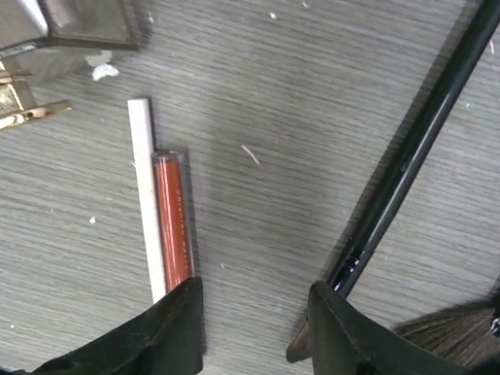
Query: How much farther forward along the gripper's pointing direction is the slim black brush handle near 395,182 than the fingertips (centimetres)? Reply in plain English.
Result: The fingertips would come level with the slim black brush handle near 395,182 after a forward move of 3.6 cm.
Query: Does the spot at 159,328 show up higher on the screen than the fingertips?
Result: No.
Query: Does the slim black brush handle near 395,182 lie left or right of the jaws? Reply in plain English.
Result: Horizontally, the slim black brush handle near 395,182 is offset from the gripper to the right.
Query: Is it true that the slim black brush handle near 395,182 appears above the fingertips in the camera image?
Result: Yes.
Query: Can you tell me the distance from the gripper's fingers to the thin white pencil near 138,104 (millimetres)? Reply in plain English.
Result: Right now, the thin white pencil near 138,104 is 82 mm from the gripper tips.
